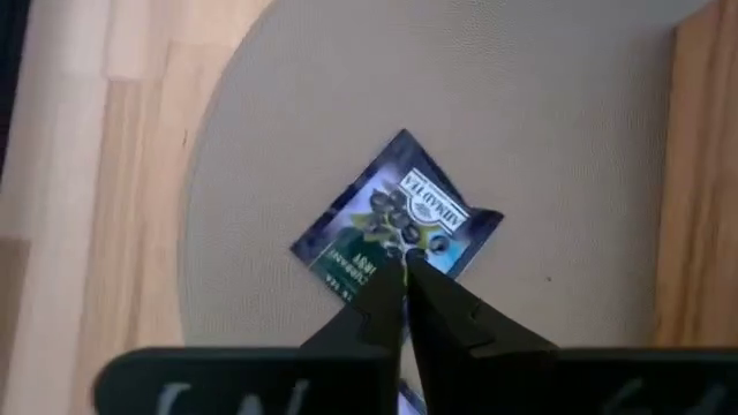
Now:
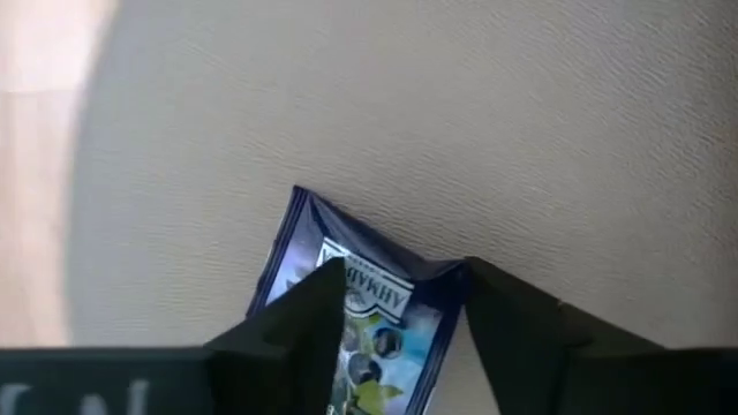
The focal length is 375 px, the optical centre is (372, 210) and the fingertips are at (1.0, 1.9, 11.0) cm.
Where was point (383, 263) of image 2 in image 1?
[452, 196]
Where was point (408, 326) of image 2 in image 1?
[455, 239]
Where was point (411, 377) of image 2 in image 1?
[444, 268]
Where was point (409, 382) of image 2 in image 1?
[443, 270]
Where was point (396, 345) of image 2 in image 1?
[444, 247]
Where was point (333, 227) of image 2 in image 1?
[421, 163]
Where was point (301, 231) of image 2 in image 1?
[396, 158]
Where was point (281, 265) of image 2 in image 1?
[372, 178]
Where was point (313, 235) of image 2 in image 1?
[404, 164]
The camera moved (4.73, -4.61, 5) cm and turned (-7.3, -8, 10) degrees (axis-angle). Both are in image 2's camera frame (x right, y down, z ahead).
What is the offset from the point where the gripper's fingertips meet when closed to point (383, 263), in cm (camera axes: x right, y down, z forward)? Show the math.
In image 1: (452, 196)
Lens distortion: small
Corrected for the turn = (452, 196) rotated by (7.3, 8, -10) degrees = (502, 127)
Parallax in y = 127 - 263 = -136 px
Pixels from centre = 127 - 210 = -83 px
Depth = (focal length * move down - pixels from centre * move ahead) / parallax = (375 * (-4.61) - (-83) * 5) / (-136) = (-1728.75 - (-415)) / (-136) = -1313.75 / (-136) = 9.7 cm
Right of the camera = (x - centre x) * depth / focal length = (383 - 372) * 9.7 / 375 = 0.3 cm
Down from the camera = (y - centre y) * depth / focal length = (263 - 210) * 9.7 / 375 = 1.4 cm
Offset = (right, down, depth) - fingertips = (0.3, 1.4, 9.7) - (1.0, 1.9, 11.0) = (-0.7, -0.5, -1.3) cm
Between the fingers? yes
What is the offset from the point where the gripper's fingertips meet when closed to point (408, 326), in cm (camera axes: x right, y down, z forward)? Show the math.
In image 1: (455, 239)
Lens distortion: small
Corrected for the turn = (455, 239) rotated by (7.3, 8, -10) degrees = (512, 171)
Parallax in y = 171 - 326 = -155 px
Pixels from centre = 171 - 210 = -39 px
Depth = (focal length * move down - pixels from centre * move ahead) / parallax = (375 * (-4.61) - (-39) * 5) / (-155) = (-1728.75 - (-195)) / (-155) = -1533.75 / (-155) = 9.9 cm
Right of the camera = (x - centre x) * depth / focal length = (408 - 372) * 9.9 / 375 = 1.0 cm
Down from the camera = (y - centre y) * depth / focal length = (326 - 210) * 9.9 / 375 = 3.1 cm
Offset = (right, down, depth) - fingertips = (1.0, 3.1, 9.9) - (1.0, 1.9, 11.0) = (0.0, 1.2, -1.1) cm
Between the fingers? yes
